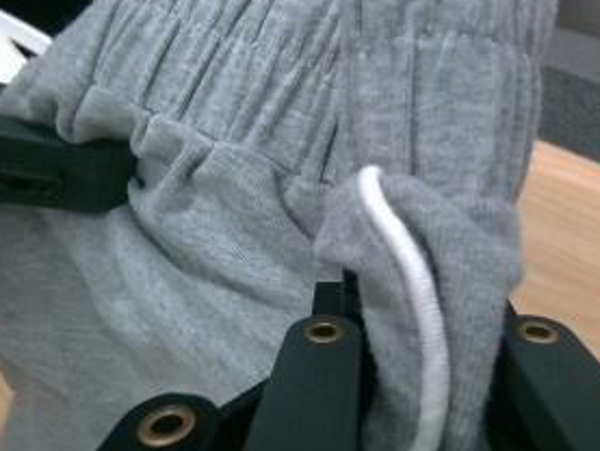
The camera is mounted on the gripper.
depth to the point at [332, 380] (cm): 6.2
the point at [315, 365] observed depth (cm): 6.6
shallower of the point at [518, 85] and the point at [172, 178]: point at [518, 85]
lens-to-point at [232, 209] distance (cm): 11.4
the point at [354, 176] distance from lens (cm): 8.4
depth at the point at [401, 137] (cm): 8.2
